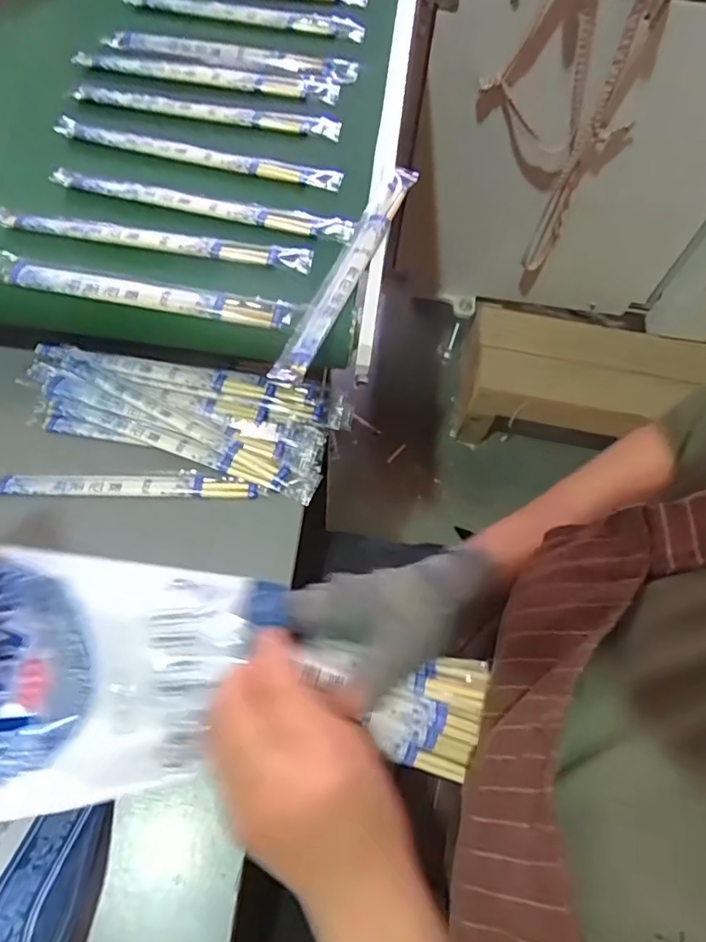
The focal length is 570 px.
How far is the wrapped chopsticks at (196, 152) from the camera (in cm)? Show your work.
Endpoints: (54, 125), (342, 183)
Physical size ~ 23.3 cm
Apparent size = sqrt((342 - 54)**2 + (183 - 125)**2) = 294 px
Distance from the camera = focal length * physical size / apparent size = 570 * 23.3 / 294 = 45.2 cm
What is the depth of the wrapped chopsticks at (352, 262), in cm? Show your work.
Endpoints: (406, 169), (282, 381)
Physical size ~ 17.8 cm
Apparent size = sqrt((406 - 282)**2 + (381 - 169)**2) = 246 px
Distance from the camera = focal length * physical size / apparent size = 570 * 17.8 / 246 = 41.2 cm
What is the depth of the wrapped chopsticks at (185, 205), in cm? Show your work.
Endpoints: (50, 180), (354, 232)
Physical size ~ 23.1 cm
Apparent size = sqrt((354 - 50)**2 + (232 - 180)**2) = 308 px
Distance from the camera = focal length * physical size / apparent size = 570 * 23.1 / 308 = 42.8 cm
